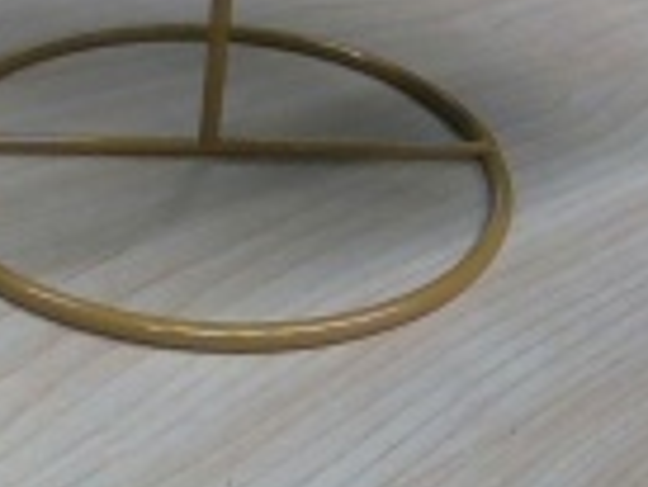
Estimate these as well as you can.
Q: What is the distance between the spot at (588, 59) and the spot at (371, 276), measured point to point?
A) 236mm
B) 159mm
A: B
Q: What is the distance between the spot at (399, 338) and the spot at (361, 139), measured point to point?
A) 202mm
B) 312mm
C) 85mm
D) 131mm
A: C
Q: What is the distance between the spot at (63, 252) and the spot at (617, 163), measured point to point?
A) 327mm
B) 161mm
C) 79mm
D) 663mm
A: B
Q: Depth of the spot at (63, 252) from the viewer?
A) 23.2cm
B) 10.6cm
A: A
